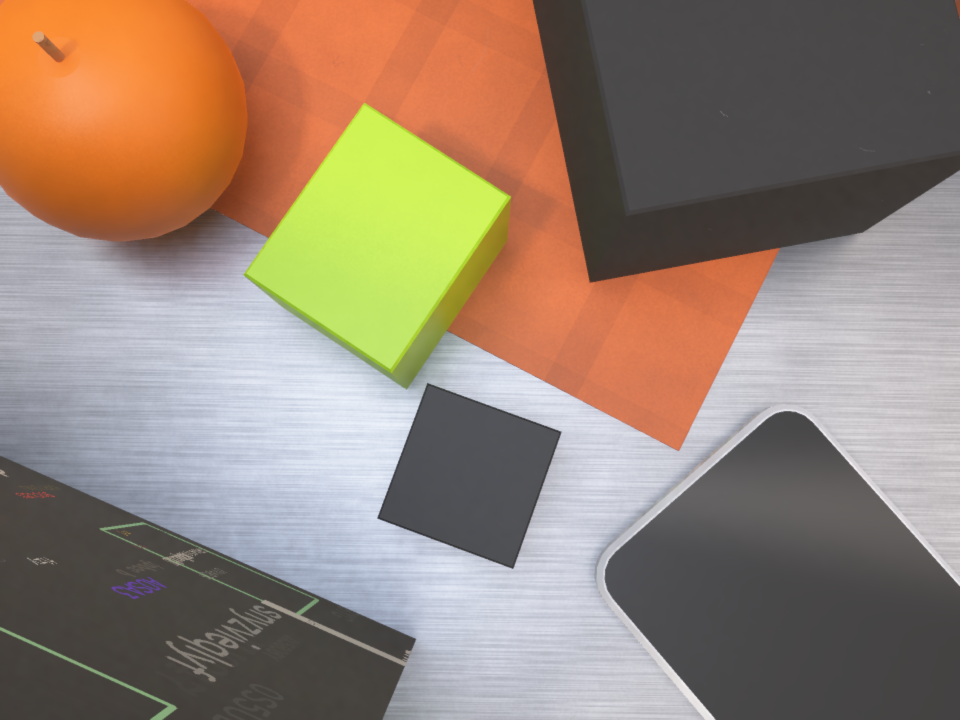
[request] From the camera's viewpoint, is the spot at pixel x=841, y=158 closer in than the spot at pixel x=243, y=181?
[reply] Yep
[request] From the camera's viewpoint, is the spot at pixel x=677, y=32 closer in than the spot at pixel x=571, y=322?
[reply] Yep
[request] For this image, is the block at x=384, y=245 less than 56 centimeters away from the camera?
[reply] Yep
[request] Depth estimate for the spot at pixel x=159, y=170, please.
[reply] 22.7 centimeters
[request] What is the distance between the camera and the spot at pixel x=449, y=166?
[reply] 23.0 centimeters
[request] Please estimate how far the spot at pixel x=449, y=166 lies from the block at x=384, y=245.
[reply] 2.5 centimeters
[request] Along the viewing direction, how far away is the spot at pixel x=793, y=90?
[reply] 20.4 centimeters
